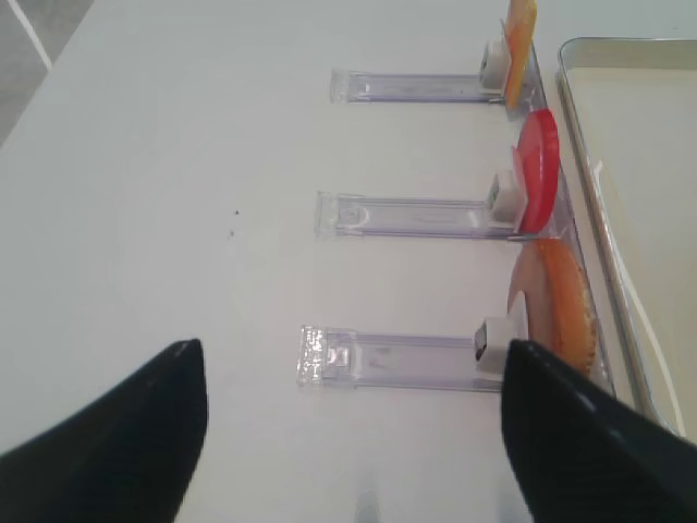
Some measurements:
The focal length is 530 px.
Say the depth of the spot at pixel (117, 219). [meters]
about 0.409 m
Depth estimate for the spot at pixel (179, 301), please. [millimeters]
about 363 mm
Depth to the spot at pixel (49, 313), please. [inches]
about 14.2 in
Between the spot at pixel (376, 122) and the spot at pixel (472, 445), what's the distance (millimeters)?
about 273 mm
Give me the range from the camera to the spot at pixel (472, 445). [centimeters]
about 30.2 cm
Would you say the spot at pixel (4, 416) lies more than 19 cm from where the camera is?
yes
